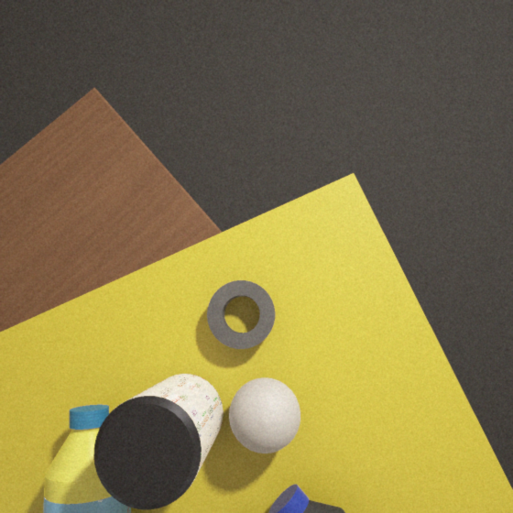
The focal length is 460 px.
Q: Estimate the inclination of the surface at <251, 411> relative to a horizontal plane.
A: 25°
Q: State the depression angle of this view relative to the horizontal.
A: 82°
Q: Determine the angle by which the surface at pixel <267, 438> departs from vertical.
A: 64°
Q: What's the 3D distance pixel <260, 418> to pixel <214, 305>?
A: 100 mm
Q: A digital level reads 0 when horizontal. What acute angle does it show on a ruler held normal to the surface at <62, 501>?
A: 78°
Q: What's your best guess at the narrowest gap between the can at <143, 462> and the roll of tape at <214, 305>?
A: 35 mm
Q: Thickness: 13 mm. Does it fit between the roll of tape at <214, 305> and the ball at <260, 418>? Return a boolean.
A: true
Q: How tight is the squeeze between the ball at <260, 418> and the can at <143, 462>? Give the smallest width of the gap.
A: 8 mm
